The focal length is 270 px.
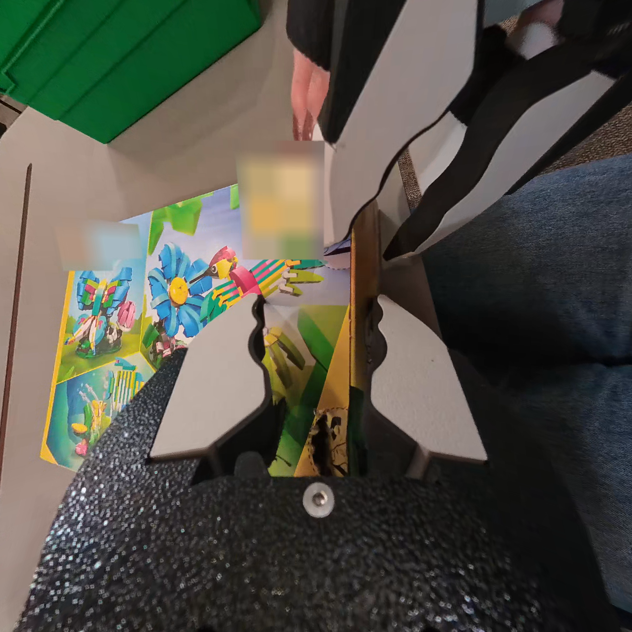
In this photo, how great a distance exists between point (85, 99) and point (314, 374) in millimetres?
416

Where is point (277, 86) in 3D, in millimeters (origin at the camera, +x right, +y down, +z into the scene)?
(-35, -210, 242)

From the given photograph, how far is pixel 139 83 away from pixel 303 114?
31.5 centimetres

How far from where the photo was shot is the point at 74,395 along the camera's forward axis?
0.668 ft

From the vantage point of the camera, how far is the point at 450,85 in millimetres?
71

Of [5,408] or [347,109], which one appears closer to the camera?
[347,109]

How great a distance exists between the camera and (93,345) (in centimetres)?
20.2

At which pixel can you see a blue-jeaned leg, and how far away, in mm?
[533, 280], 271 mm

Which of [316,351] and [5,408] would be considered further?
[5,408]

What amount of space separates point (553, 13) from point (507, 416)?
0.12 m

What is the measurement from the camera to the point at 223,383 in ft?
0.26

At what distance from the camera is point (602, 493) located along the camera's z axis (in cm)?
21.3

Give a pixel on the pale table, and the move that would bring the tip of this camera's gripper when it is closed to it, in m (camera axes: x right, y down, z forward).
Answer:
[191,154], offset (-0.133, -0.163, 0.139)

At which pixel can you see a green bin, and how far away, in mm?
[113, 58], 267 mm

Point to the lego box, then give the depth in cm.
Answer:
[113,318], 19.7 cm

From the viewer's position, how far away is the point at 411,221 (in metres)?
0.13

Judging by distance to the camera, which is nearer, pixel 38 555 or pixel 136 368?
pixel 136 368

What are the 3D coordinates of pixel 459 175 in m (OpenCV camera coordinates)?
(0.057, -0.056, 0.106)

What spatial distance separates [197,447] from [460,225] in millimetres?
131

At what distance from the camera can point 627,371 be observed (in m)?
0.25

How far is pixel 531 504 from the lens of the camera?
5.3 cm
